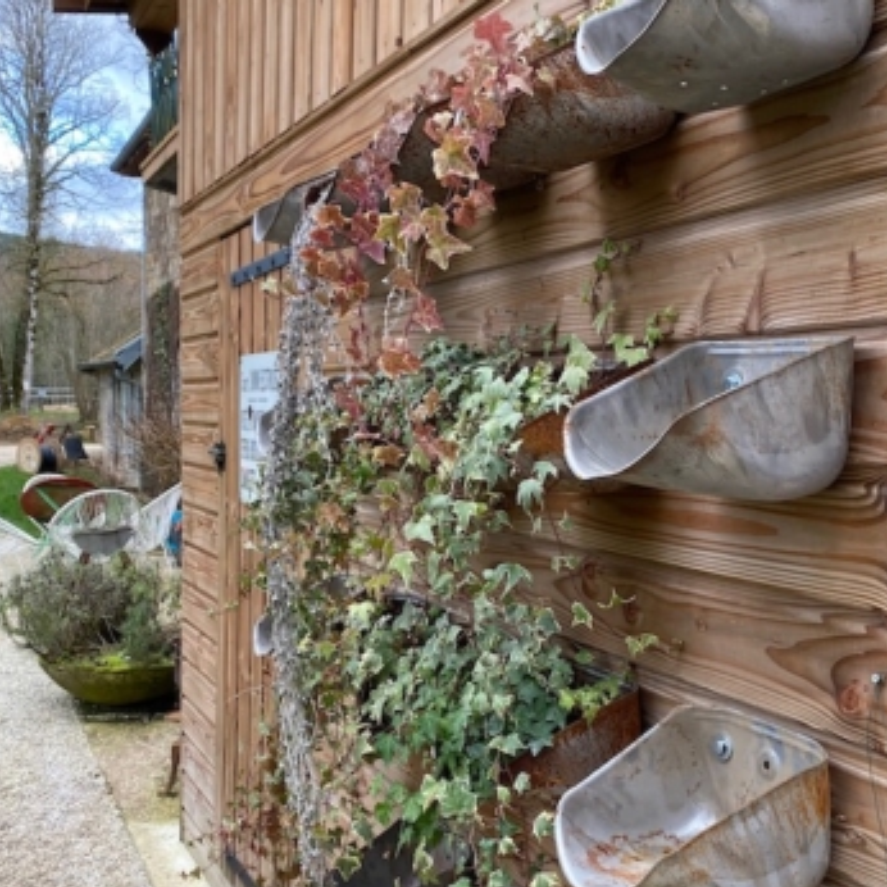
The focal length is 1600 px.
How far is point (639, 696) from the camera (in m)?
2.07
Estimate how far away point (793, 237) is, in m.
1.79
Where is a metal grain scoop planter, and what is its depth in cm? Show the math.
Position in the image: (724, 421)
Edges: (565, 442), (849, 403)
Span in pixels = sqrt((849 - 565)^2 + (442 - 403)^2) = 287 px
True span: about 30.3 cm
Depth = focal length * true span / span in pixels = 1600 * 30.3 / 287 = 168.9 cm
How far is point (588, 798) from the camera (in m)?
1.86
